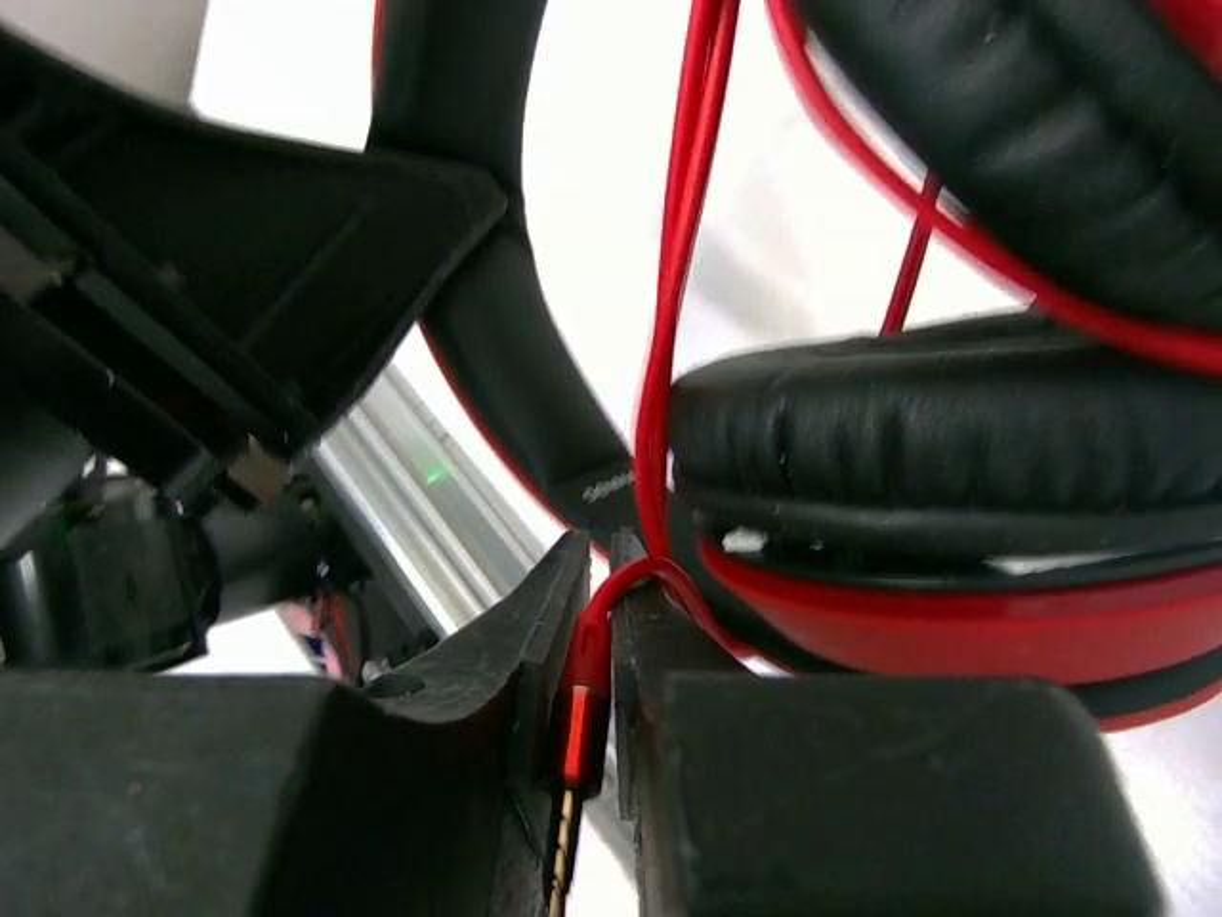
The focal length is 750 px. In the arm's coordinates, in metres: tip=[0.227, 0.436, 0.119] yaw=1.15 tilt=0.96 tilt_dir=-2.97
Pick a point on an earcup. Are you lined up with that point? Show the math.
Earcup: at (999, 434)
Spot straight below the gripper: (820, 484)
Gap right in the picture ≈ 0.074 m
Gap up in the picture ≈ 0.028 m
Picture right, in the arm's axes = (cos(yaw), sin(yaw)) = (cos(1.15), sin(1.15)) = (0.408, 0.913)
Picture up, in the arm's axes = (-sin(yaw), cos(yaw)) = (-0.913, 0.408)
Move = gap right × picture right + gap up × picture up = 0.074 × (0.408, 0.913) + 0.028 × (-0.913, 0.408) = (0.005, 0.079) m
Goal = tip + move = (0.227, 0.436) + (0.005, 0.079) = (0.232, 0.515) m
Distance to move = √(0.005² + 0.079²) = 0.079 m
Lined up (within 0.02 m)? 0.079 ≥ 0.02, so no
